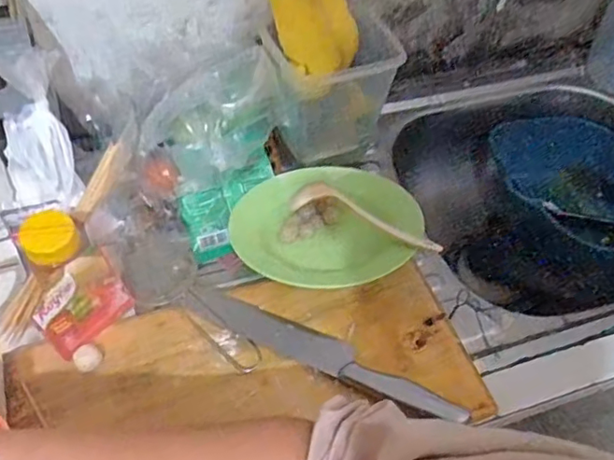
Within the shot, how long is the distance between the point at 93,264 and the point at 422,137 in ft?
1.75

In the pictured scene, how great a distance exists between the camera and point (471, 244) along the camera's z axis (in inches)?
32.81

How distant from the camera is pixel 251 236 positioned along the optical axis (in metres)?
0.58

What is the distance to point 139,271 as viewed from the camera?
595mm

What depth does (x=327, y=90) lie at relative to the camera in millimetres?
615

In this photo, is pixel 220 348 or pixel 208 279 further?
pixel 208 279

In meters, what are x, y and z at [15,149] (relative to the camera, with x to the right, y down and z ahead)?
(-0.282, -0.077, 0.564)

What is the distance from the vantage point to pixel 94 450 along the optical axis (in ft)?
1.11

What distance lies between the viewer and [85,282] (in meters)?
0.50

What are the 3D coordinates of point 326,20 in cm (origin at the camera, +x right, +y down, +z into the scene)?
(2.0, -20.8, 58.0)

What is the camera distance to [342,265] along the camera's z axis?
1.856ft

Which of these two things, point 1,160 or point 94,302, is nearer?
point 94,302

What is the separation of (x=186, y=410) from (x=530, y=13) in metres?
0.65

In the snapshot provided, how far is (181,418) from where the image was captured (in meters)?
0.48

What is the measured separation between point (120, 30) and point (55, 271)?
282 millimetres

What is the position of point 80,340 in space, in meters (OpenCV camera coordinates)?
(-0.201, 0.099, 0.507)

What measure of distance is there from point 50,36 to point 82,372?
0.34 m

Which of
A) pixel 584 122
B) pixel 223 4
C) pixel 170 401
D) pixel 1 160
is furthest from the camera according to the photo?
pixel 584 122

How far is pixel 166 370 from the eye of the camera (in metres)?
0.50

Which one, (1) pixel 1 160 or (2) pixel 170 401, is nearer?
(2) pixel 170 401

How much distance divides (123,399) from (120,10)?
1.287 ft

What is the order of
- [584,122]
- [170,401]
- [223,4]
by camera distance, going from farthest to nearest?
[584,122] → [223,4] → [170,401]

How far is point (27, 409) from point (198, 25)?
421 mm
